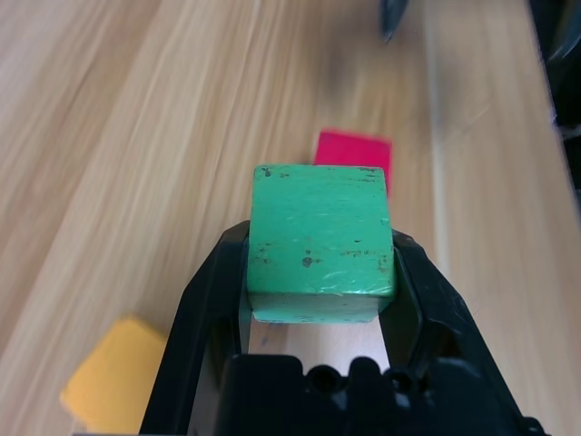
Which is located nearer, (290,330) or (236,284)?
(236,284)

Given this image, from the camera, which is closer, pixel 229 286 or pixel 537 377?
pixel 229 286

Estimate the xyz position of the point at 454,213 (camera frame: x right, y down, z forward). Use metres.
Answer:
(0.104, -0.003, 0.227)

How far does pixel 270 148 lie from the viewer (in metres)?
0.245

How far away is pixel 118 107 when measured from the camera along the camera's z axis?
0.256 metres

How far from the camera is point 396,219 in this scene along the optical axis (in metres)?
0.225

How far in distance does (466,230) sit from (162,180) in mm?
195

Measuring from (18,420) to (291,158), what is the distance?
0.665 ft

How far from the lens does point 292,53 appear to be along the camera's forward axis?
0.938 ft

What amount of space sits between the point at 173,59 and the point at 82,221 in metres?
0.144

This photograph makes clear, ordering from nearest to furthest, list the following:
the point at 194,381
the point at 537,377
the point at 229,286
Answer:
the point at 194,381, the point at 229,286, the point at 537,377

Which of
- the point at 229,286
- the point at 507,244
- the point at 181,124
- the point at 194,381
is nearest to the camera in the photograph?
the point at 194,381

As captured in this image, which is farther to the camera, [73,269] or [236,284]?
[73,269]

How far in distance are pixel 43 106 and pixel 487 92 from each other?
0.327 m

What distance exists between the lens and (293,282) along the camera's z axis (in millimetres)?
98

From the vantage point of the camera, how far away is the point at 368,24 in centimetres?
30.3

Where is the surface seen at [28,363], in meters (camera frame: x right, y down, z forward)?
(-0.134, 0.074, 0.182)

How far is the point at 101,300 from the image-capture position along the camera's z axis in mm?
197

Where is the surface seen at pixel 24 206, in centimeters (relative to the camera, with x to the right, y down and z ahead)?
(-16.3, -0.8, 21.9)

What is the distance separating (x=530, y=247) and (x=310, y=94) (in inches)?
7.05

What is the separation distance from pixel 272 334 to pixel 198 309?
0.119 meters

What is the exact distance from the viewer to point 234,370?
61 millimetres

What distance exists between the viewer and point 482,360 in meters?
0.070
